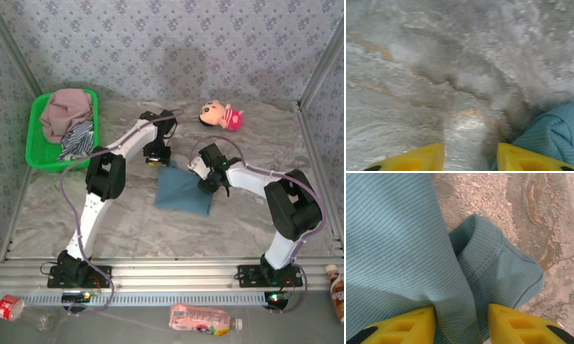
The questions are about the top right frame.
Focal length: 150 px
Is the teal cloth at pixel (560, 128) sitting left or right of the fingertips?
right
